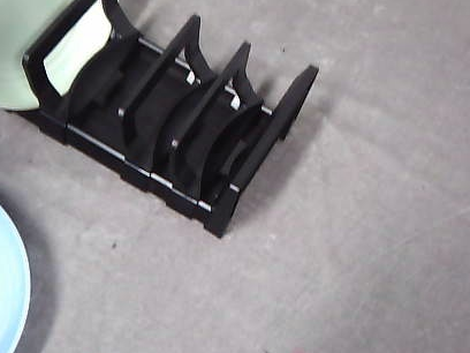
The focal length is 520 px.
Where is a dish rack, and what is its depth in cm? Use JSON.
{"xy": [187, 130], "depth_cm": 35.5}
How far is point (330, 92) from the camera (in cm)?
45.9
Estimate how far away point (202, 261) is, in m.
0.39
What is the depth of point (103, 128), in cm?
40.1
